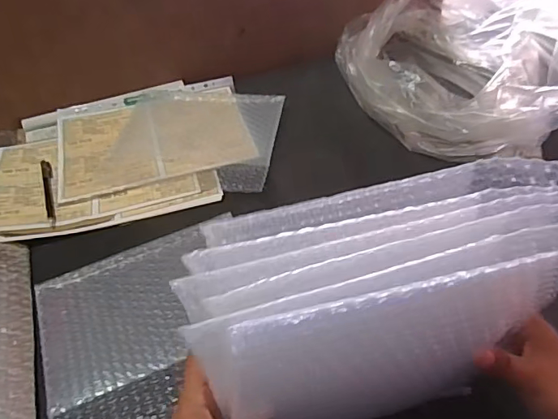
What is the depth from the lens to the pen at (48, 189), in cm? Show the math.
Opposite edges: (45, 160), (52, 226)
True span across the view ≈ 9.8 cm
Apparent span = √((52 - 45)² + (226 - 160)²) = 66 px
Focal length ≈ 480 px
Distance from the camera = focal length × true span / apparent span = 480 × 9.8 / 66 = 71.3 cm
